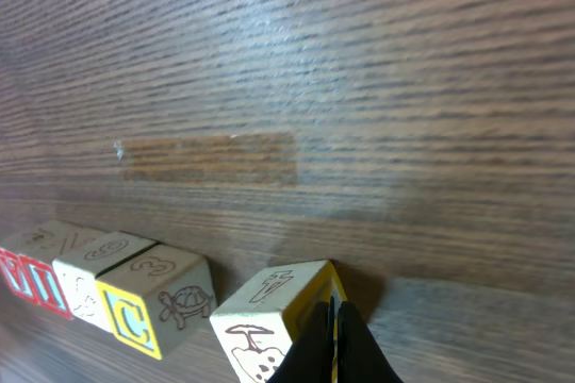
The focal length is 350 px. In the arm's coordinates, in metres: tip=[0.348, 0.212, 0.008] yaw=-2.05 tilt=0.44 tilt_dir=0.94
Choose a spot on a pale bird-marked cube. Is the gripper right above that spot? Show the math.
Pale bird-marked cube: at (259, 318)
Spot straight below the gripper: (360, 280)
Error right in the image ≈ -0.017 m
Error up in the image ≈ 0.001 m
Image right, in the arm's axes = (cos(yaw), sin(yaw)) = (cos(-2.05), sin(-2.05)) = (-0.461, -0.887)
Image up, in the arm's axes = (-sin(yaw), cos(yaw)) = (0.887, -0.461)
Move = error right · image right + error up · image up = -0.017 · (-0.461, -0.887) + 0.001 · (0.887, -0.461) = (0.009, 0.015) m
Target = tip + move = (0.348, 0.212) + (0.009, 0.015) = (0.357, 0.227) m
Length of the move = √(0.009² + 0.015²) = 0.017 m
Lined up (within 0.02 m)? 0.017 < 0.02, so yes
